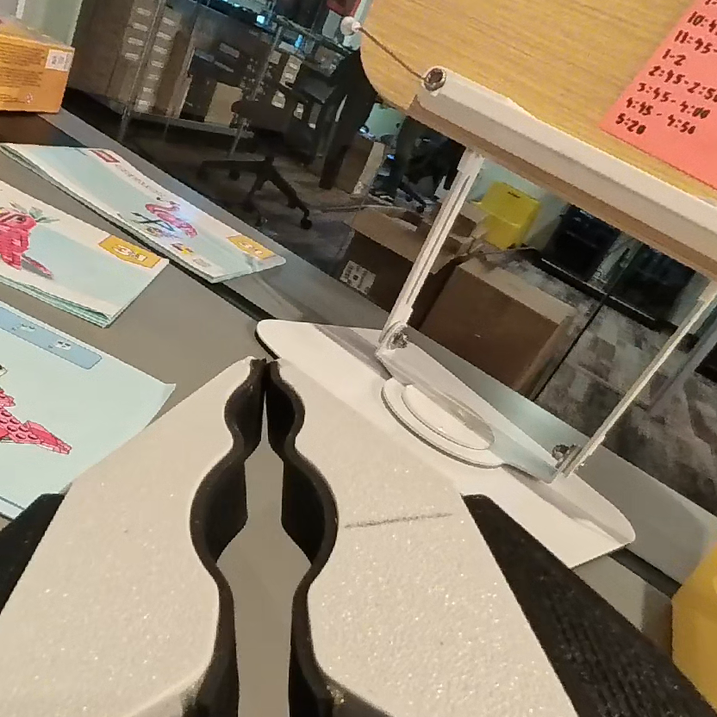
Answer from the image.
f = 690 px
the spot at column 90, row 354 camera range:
0.310 m
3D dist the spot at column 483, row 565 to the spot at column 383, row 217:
3.279 m
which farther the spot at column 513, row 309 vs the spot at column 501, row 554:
The spot at column 513, row 309
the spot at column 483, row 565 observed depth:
0.085 m
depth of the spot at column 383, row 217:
3.301 m
